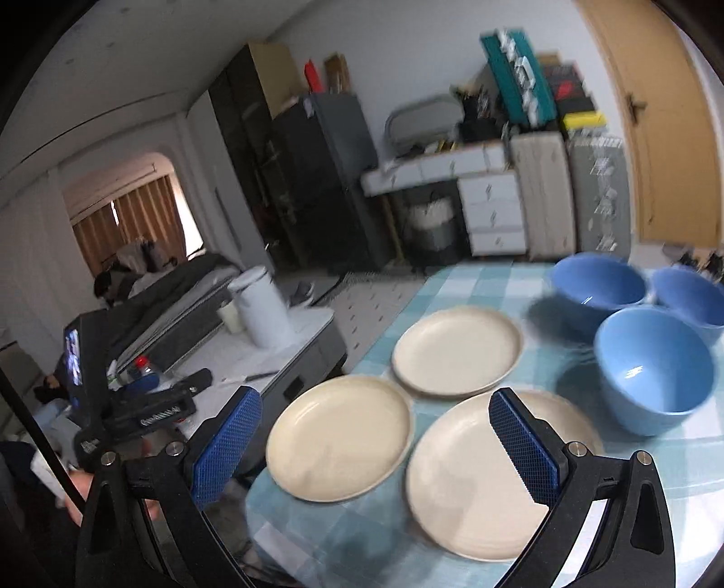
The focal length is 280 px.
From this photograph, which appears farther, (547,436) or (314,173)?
(314,173)

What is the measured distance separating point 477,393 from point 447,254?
1.516m

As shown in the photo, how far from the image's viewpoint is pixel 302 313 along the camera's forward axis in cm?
94.1

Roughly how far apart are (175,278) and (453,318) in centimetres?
181.7

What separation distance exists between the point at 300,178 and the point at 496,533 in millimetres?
2209

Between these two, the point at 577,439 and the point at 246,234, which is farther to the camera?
the point at 246,234

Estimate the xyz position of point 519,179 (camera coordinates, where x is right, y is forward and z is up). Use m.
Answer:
(0.760, 1.200, 0.704)

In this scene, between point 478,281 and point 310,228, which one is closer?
point 478,281

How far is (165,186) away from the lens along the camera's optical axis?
3.241 m

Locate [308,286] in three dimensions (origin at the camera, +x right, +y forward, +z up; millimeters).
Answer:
(-515, 2134, 215)

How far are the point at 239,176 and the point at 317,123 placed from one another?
121.2 cm

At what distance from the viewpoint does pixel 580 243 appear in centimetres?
117.1

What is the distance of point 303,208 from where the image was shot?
2.059 m

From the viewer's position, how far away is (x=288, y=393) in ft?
2.286

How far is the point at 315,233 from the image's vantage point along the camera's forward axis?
2.159 m

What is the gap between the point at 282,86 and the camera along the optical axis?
166.8 centimetres

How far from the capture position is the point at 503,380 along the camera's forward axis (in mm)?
332
